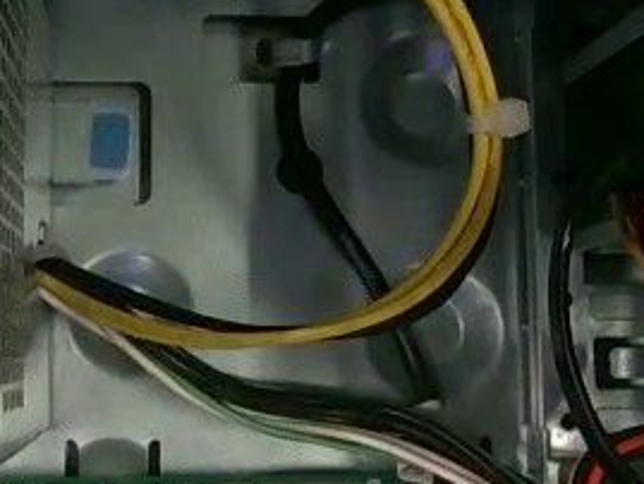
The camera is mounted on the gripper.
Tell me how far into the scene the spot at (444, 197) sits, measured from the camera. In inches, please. Around 8.5 inches.
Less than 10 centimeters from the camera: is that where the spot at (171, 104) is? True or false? False.
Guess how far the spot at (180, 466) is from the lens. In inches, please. Close to 7.7 inches.
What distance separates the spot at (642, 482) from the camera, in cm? The camera is 14.2 centimeters from the spot at (642, 482).
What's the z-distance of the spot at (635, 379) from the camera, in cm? Roughly 21.1 centimeters from the viewpoint.
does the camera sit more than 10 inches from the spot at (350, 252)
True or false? False.
